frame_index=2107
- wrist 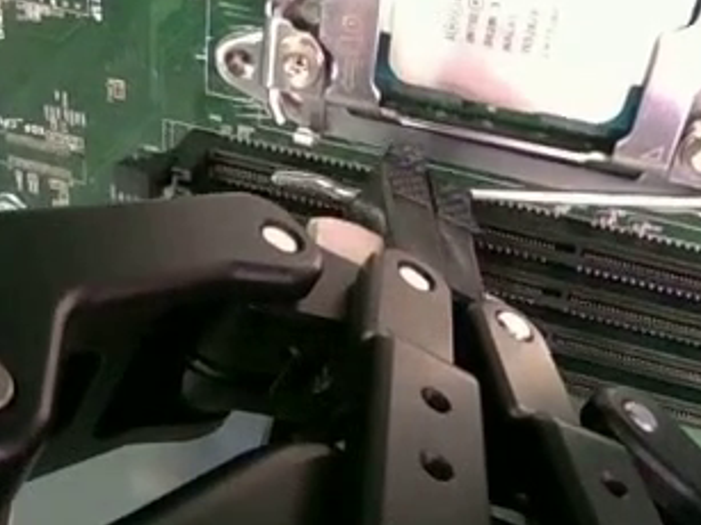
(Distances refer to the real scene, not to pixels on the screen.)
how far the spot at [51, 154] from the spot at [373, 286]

10.4 centimeters

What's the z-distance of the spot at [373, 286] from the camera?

11.2 centimeters

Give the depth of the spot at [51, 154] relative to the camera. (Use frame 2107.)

18.9 centimeters

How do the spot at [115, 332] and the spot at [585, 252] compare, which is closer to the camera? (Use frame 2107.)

the spot at [115, 332]

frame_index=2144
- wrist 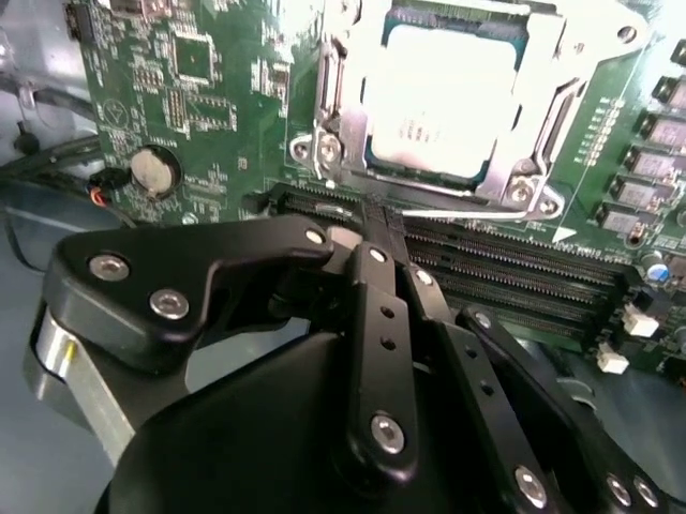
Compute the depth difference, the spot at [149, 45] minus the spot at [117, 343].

9.2 centimeters

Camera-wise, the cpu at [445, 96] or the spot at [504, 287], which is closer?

the cpu at [445, 96]

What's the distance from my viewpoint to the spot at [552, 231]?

15.6 centimeters

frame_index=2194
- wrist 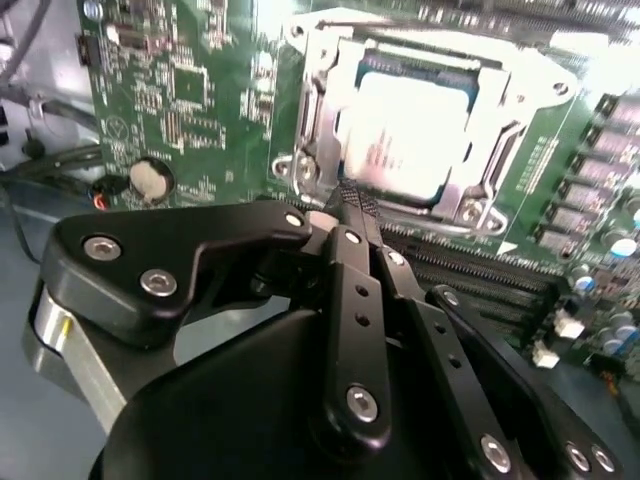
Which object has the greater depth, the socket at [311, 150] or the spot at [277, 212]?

the socket at [311, 150]

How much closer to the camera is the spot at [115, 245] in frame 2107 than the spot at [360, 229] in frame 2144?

4.5 centimeters

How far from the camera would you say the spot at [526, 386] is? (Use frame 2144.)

10.0 centimeters

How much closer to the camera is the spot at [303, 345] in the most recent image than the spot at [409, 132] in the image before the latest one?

6.4 centimeters

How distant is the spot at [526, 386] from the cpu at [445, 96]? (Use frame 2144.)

8.9 centimeters

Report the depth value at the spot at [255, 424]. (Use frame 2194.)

6.0 centimeters

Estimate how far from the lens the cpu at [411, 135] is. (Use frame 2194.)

14.8 centimeters

